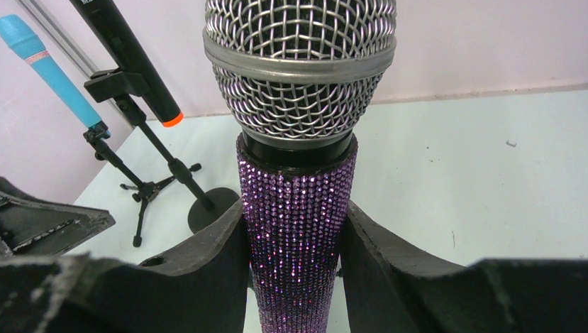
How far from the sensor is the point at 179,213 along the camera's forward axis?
2.060ft

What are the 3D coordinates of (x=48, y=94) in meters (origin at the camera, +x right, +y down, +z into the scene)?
(-0.620, -0.181, 0.769)

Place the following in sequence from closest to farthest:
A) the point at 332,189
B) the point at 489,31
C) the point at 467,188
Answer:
the point at 332,189 → the point at 467,188 → the point at 489,31

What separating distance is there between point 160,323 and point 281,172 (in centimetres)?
4.6

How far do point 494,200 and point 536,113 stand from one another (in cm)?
20.8

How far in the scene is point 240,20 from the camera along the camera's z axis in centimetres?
6.5

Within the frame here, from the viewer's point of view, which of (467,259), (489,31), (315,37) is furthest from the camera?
(489,31)

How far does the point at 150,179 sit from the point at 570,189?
0.800 metres

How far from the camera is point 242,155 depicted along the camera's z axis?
0.093 metres

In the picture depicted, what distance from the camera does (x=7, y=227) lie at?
26.4 cm

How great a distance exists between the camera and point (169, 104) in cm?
41.1

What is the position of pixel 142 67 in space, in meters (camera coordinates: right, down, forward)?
(-0.184, -0.120, 0.371)

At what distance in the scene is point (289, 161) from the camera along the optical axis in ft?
0.281

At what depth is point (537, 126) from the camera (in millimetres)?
507

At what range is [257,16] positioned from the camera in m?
0.063

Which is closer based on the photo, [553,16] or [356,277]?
[356,277]

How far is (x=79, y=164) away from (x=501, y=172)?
0.991m

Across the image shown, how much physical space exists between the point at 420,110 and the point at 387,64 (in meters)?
0.598

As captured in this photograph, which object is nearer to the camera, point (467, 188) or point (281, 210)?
point (281, 210)

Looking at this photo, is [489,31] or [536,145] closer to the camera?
[536,145]

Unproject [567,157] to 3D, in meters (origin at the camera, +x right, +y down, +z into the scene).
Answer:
(0.415, -0.014, 0.455)

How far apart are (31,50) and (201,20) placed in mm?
304

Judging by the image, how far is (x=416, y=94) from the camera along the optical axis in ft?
2.148
